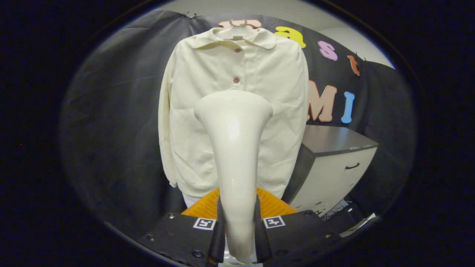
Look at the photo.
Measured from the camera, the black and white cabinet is 0.292 m away.
